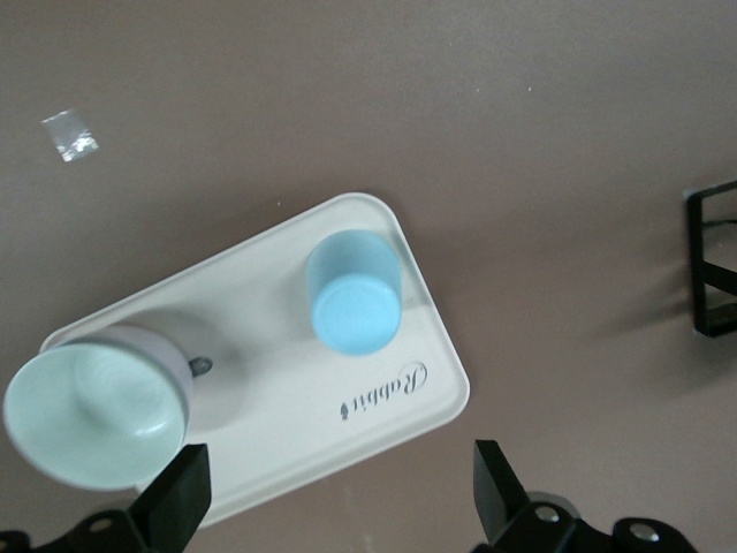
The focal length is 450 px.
The separation between the fingertips and the tray at (x=288, y=411) measures 9.4 in.
The separation between the fingertips and the smooth light blue cup at (x=354, y=273) measures 5.0 in.
